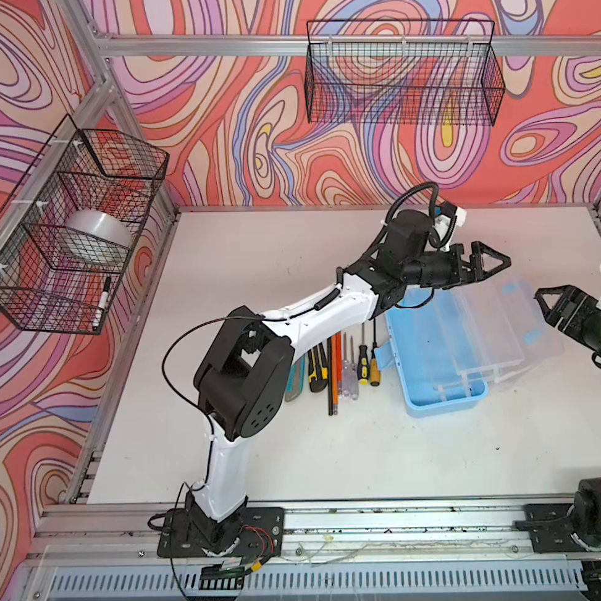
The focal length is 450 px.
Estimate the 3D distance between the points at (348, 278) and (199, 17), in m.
0.64
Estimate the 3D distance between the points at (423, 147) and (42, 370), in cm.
92.4
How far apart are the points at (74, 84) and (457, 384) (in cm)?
92.4
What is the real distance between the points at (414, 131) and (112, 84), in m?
0.68
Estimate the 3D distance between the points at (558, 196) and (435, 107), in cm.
47.3
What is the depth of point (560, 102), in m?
1.06
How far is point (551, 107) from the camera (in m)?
1.05
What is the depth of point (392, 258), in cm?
69.7
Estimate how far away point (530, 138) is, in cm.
113.2
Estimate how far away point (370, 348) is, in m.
0.96
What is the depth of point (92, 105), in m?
0.89
